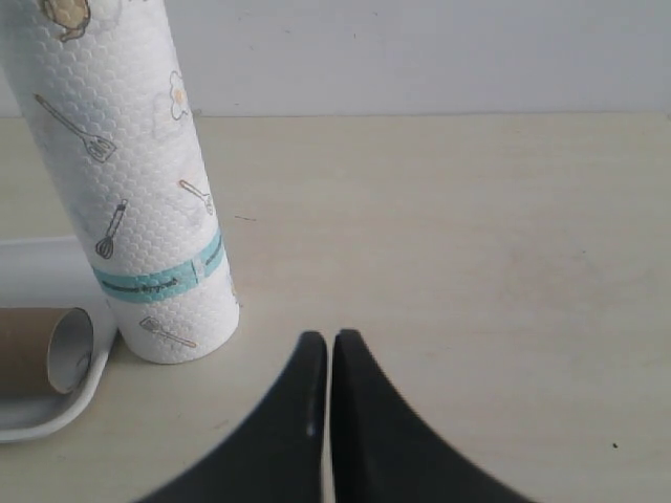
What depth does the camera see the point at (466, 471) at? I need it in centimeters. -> Approx. 6.6 centimetres.
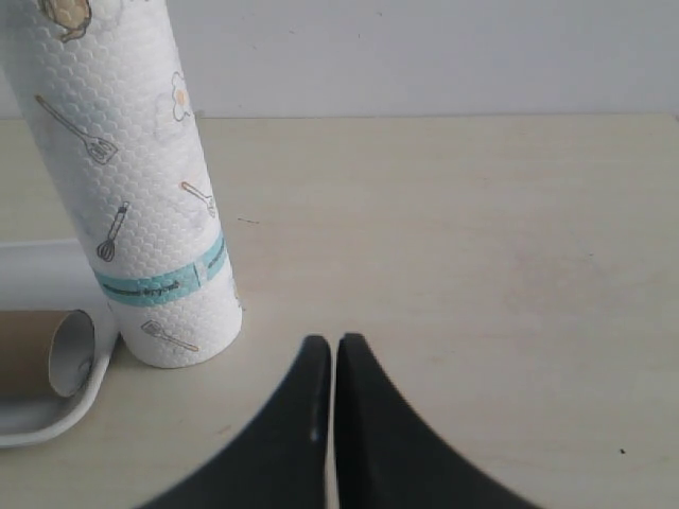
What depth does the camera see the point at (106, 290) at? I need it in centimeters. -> Approx. 31.1 centimetres.
